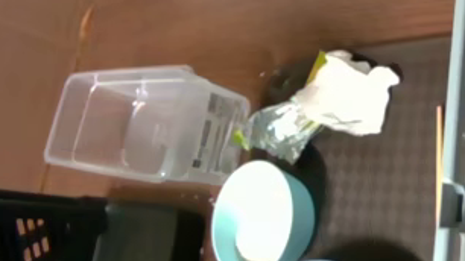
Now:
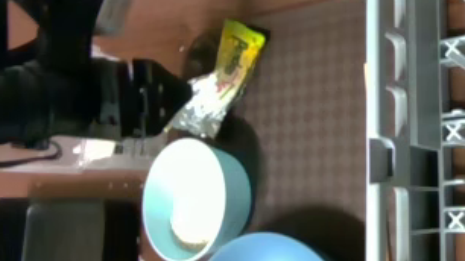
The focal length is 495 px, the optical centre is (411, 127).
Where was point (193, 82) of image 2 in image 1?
[277, 106]
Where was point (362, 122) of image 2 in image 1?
[432, 163]
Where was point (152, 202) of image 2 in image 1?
[221, 218]
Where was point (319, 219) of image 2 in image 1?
[380, 253]
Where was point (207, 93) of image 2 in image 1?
[289, 117]
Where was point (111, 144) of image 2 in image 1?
[189, 158]
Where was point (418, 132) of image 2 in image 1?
out of view
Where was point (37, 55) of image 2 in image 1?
moved
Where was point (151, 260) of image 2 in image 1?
out of view
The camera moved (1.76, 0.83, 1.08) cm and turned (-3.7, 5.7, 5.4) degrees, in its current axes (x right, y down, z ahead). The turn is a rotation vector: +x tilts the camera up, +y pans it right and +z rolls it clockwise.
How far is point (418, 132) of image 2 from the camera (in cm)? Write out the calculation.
In image 1: out of view, so can't triangulate
Estimated depth ≈ 36.1 cm
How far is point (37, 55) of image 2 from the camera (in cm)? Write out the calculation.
In image 1: it moved, so can't triangulate
Estimated depth ≈ 36.6 cm
